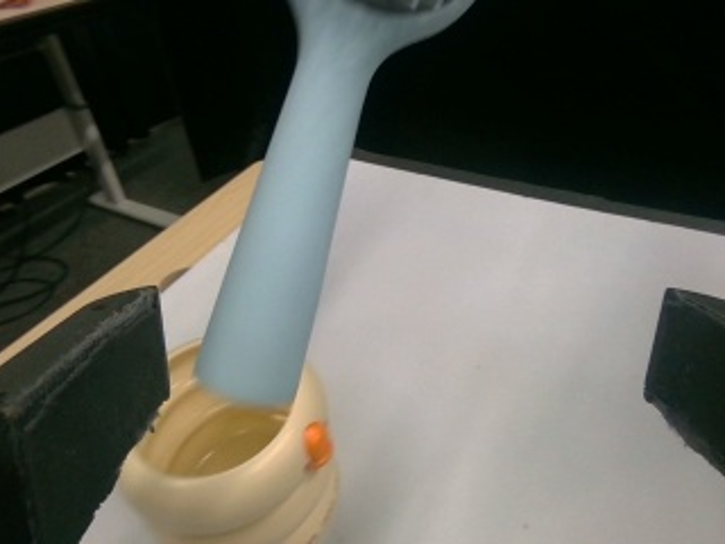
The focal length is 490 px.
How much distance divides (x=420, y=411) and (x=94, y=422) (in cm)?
29.3

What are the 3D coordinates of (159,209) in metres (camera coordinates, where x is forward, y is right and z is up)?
(1.820, -0.751, 0.231)

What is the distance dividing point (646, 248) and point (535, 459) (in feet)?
0.852

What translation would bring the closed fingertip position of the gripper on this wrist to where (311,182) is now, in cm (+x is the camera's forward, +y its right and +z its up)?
(3.4, -2.5, 3.4)

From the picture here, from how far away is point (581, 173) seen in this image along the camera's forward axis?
2.496 ft

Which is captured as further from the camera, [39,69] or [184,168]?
[184,168]

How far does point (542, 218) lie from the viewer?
0.501 metres

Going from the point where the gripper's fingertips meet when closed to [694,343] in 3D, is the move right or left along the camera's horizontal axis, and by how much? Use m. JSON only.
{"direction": "right", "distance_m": 0.045}

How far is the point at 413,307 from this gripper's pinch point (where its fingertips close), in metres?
0.303

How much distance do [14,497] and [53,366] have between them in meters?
0.014

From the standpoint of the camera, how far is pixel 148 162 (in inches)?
82.93

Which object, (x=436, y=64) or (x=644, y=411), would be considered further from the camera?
(x=436, y=64)

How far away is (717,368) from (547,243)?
415 mm

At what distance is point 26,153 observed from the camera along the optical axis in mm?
1543

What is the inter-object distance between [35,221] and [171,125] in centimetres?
83.1

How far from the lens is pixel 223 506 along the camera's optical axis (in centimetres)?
20.2

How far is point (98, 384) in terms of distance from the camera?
0.065m

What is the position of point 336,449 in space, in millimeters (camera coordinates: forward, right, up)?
(317, -17, -115)

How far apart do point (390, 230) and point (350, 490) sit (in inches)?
10.63

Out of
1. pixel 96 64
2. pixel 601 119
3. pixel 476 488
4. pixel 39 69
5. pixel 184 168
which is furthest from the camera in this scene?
pixel 184 168

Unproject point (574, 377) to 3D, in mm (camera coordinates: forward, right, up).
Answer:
(352, 152, -76)

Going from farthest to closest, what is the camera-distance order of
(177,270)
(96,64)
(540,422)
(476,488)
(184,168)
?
1. (184,168)
2. (96,64)
3. (177,270)
4. (540,422)
5. (476,488)

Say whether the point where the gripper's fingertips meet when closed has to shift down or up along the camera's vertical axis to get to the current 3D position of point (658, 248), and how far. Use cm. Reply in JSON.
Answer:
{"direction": "up", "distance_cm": 3.0}

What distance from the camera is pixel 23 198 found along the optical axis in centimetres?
187.2

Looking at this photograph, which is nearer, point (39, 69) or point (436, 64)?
point (436, 64)

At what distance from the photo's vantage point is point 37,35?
961mm

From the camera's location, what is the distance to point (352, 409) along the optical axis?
1.116 ft
